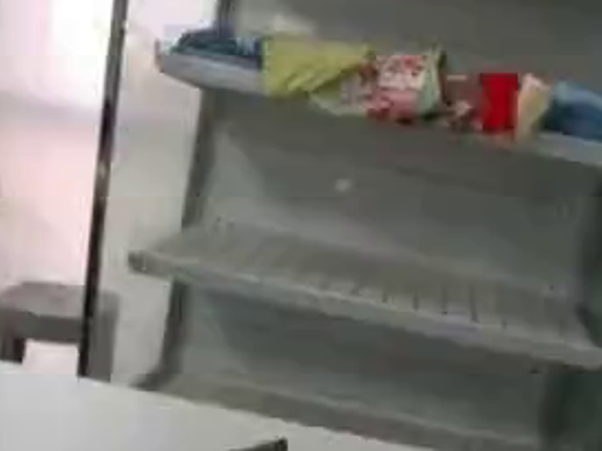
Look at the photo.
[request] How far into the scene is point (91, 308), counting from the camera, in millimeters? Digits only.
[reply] 1345
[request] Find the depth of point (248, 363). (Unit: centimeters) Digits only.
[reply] 176.6
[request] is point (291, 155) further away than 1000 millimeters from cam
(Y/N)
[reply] Y.
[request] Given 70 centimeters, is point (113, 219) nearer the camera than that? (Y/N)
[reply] N.
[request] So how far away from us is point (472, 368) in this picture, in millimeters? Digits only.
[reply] 1647
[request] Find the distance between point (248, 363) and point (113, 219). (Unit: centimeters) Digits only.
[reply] 56.8
